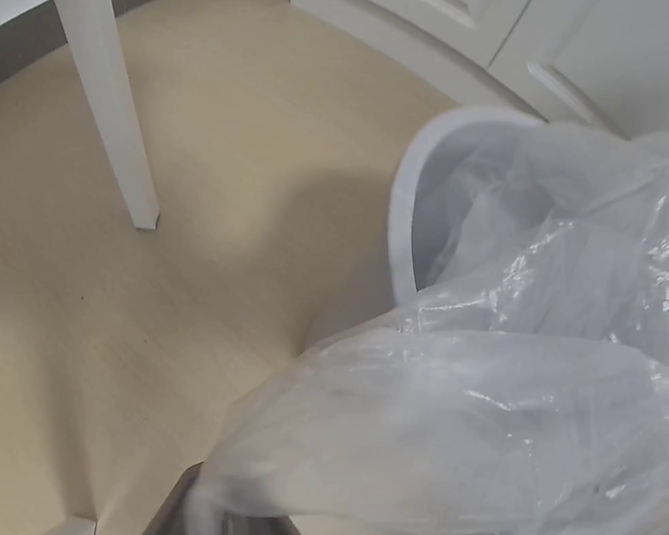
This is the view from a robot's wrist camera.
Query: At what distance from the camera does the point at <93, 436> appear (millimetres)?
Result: 251
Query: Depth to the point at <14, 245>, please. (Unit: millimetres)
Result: 289
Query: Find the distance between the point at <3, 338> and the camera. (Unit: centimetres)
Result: 24.9
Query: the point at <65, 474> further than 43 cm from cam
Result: No.
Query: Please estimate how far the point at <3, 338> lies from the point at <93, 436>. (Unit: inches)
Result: 5.9
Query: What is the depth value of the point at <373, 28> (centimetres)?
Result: 60.5
